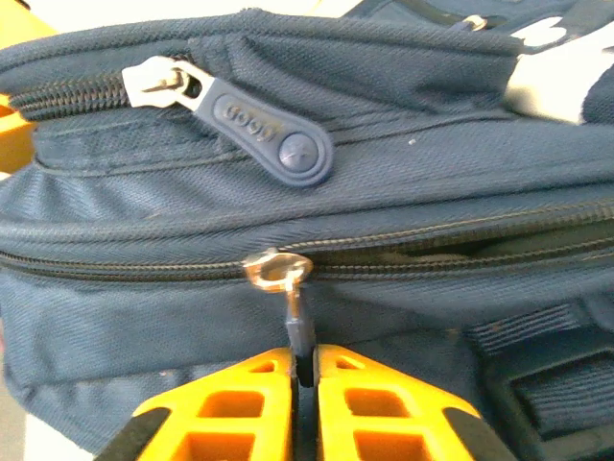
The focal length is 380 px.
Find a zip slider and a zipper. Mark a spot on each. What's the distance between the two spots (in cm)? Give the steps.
Zip slider: at (289, 144), depth ~ 8.7 cm
Zipper: at (413, 240), depth ~ 8.7 cm
Offset across the image ~ 3.6 cm
Depth offset = 8.7 - 8.7 = 0.0 cm
Distance = sqrt(offset across the image**2 + depth offset**2) = sqrt(3.6**2 + 0.0**2) = 3.6 cm
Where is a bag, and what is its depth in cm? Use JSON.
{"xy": [451, 223], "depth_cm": 8.7}
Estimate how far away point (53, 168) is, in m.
0.101
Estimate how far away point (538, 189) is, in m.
0.088
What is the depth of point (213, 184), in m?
0.092
